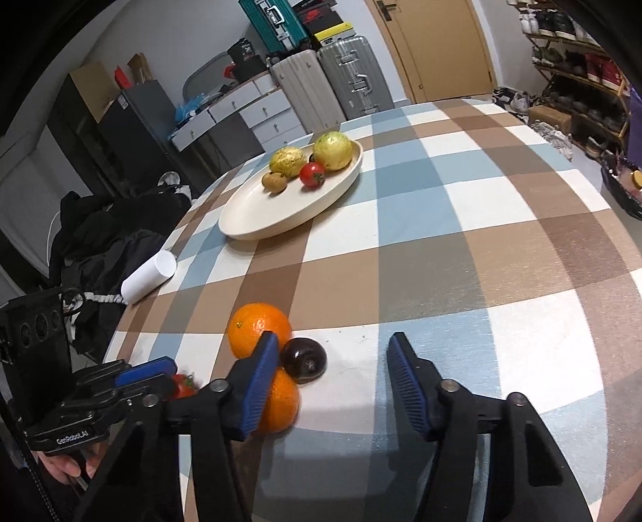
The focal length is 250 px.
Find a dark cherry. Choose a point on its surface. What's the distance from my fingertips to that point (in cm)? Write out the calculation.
Where the fingertips would meet: at (334, 345), depth ≈ 12.9 cm
Dark cherry: at (303, 358), depth ≈ 13.3 cm
Forward = object depth - fingertip depth = 13.3 - 12.9 = 0.4 cm
Right of the fingertips ≈ -1.7 cm
Down from the fingertips ≈ 0.9 cm
Total distance = √(forward² + right² + down²) = √(0.4² + (-1.7)² + 0.9²) = 2.0 cm
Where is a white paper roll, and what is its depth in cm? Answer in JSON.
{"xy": [148, 276], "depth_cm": 30.7}
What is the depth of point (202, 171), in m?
1.944
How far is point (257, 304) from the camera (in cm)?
15.3
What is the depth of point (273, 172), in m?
0.325
